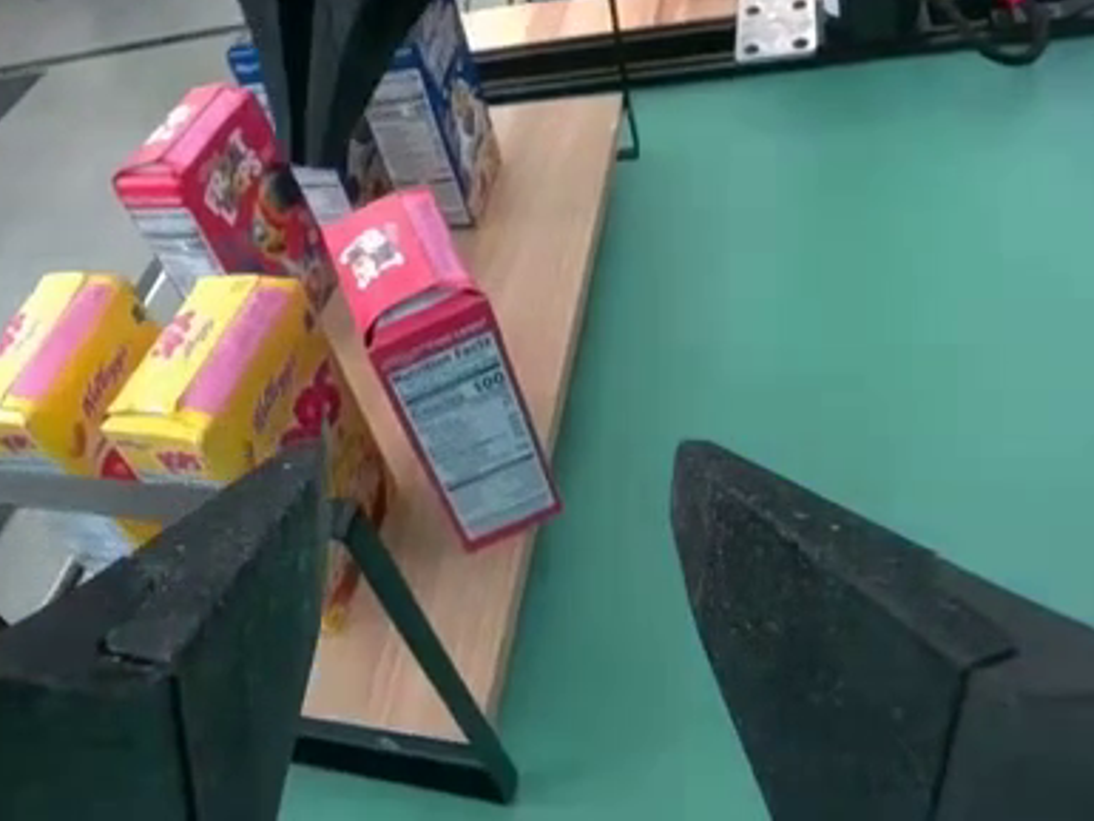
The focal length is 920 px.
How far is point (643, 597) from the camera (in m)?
0.372
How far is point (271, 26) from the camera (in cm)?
27.4
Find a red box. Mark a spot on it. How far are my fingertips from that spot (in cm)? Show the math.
Where the fingertips would meet: at (506, 479), depth ≈ 11.0 cm
Red box: at (421, 311), depth ≈ 28.3 cm
Forward = object depth − fingertip depth = 28.3 − 11.0 = 17.3 cm
Right of the fingertips ≈ -1.0 cm
Down from the fingertips ≈ -2.1 cm
Distance = √(forward² + right² + down²) = √(17.3² + (-1.0)² + (-2.1)²) = 17.5 cm
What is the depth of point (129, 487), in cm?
24.3
